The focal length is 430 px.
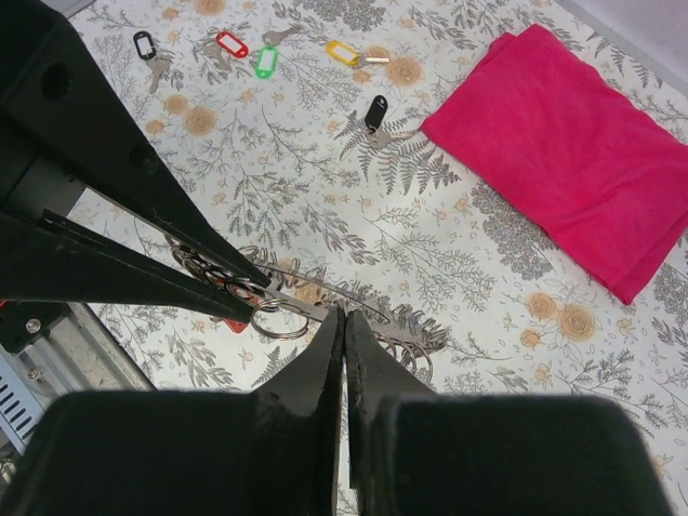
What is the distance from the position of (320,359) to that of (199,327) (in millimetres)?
392

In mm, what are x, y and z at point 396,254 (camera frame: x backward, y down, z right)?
(-475, -4, 59)

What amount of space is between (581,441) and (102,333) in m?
0.508

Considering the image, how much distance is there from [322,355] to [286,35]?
0.563m

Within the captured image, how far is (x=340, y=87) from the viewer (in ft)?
1.760

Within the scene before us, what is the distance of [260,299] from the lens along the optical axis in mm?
174

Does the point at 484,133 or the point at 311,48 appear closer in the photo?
the point at 484,133

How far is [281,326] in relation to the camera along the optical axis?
0.454 meters

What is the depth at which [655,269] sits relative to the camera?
0.462 m

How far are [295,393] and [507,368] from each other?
1.369ft

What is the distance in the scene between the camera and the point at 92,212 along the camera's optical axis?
48.9 centimetres

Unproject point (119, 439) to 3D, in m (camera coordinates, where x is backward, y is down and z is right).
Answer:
(-0.032, 0.014, -0.017)

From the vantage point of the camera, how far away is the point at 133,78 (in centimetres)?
54.0

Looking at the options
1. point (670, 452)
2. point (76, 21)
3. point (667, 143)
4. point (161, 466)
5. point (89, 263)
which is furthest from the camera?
point (76, 21)

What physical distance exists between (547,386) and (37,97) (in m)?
0.476

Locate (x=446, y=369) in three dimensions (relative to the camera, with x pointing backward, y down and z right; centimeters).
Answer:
(-44.0, 11.7, 10.7)

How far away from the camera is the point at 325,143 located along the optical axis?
20.25 inches

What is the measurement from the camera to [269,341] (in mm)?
449

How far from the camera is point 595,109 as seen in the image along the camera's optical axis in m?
0.508

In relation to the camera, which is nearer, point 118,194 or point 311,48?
point 118,194

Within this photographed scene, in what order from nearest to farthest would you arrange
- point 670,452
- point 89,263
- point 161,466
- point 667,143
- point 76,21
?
point 161,466, point 89,263, point 670,452, point 667,143, point 76,21

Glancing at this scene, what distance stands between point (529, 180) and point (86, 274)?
47.4 centimetres

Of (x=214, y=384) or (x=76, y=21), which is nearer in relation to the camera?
(x=214, y=384)
